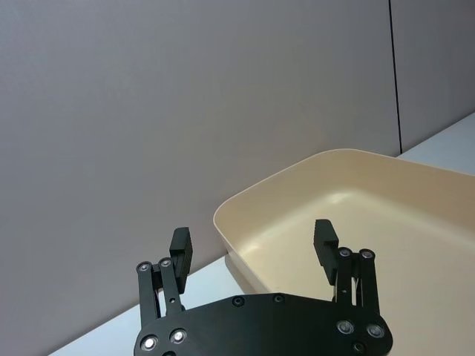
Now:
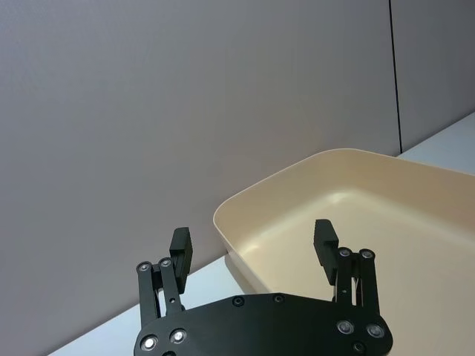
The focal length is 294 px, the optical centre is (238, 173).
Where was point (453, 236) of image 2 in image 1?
[453, 236]
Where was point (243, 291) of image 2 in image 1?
[243, 291]
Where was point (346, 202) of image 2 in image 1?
[346, 202]
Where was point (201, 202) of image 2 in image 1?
[201, 202]
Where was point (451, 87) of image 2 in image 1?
[451, 87]
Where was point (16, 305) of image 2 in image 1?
[16, 305]
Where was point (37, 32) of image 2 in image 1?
[38, 32]
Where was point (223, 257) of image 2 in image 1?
[223, 257]
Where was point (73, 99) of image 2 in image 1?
[73, 99]
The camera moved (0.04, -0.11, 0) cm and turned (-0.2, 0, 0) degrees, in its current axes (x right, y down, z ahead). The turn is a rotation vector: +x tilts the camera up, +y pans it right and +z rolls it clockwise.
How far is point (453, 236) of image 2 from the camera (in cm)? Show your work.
Match in image 1: (453, 236)
Lens distortion: small
With the camera's turn undone = (453, 236) rotated by (0.2, 0, 0) degrees = (453, 235)
Disparity in y = 235 − 236 = -1 px, too small to triangulate
Estimated depth ≈ 34.2 cm
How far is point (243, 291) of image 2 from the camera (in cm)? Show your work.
Match in image 1: (243, 291)
Lens distortion: small
With the camera's turn undone = (243, 291) rotated by (0.2, 0, 0) degrees = (243, 290)
Disparity in y = 290 − 291 = -1 px, too small to triangulate
Estimated depth ≈ 36.8 cm
